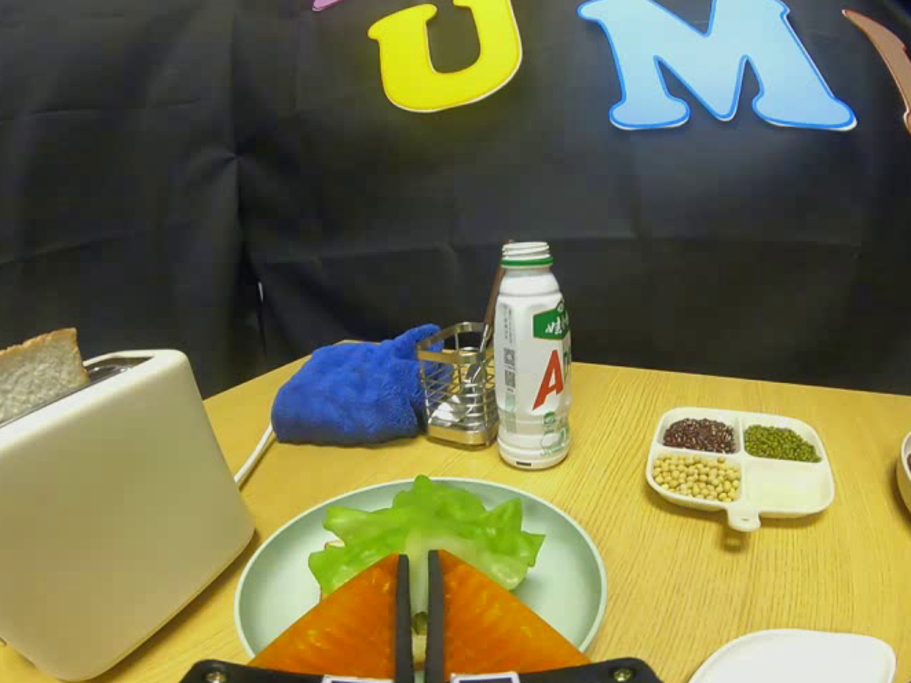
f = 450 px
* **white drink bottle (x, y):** (531, 369)
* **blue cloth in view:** 1
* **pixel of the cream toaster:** (80, 514)
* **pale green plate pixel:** (575, 584)
